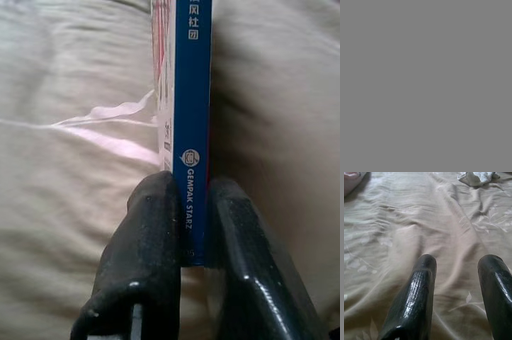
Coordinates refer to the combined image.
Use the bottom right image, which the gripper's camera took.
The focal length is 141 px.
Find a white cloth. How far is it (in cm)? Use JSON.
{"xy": [477, 177], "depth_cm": 49.8}
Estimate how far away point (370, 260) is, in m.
0.25
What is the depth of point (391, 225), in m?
0.32
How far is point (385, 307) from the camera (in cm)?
19.0
